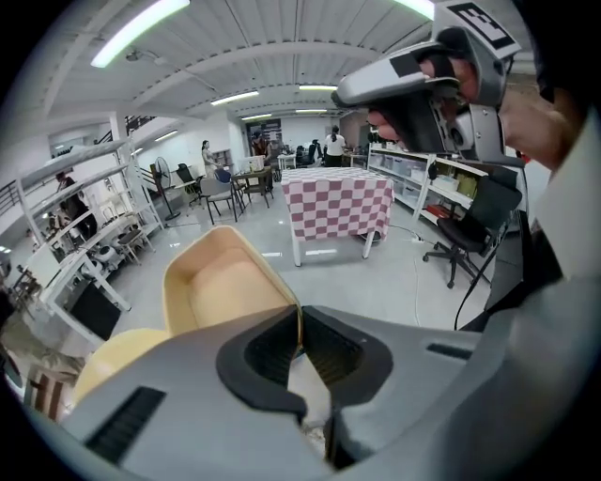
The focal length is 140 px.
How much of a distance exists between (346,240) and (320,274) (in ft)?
2.044

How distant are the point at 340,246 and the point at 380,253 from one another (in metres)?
0.458

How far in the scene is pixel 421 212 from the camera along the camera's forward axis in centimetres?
186.3

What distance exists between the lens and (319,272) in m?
1.281

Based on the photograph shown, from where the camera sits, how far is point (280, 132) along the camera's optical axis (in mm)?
5207

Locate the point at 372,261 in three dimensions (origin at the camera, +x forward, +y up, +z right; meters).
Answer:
(1.335, -0.239, 0.754)

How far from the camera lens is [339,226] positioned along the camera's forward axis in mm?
1109

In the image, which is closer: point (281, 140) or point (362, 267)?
point (362, 267)

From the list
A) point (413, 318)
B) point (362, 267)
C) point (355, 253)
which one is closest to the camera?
point (413, 318)

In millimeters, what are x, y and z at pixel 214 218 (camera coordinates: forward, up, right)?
(2451, 379, -1595)

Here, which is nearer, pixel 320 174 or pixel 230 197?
pixel 320 174

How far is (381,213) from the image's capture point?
106.9 centimetres

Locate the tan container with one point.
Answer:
(221, 286)

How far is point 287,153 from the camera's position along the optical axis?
16.840ft

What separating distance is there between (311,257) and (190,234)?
2.043 m

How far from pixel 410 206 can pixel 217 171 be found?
11.952 ft

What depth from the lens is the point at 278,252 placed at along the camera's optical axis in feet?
5.125

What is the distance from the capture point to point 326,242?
5.412ft
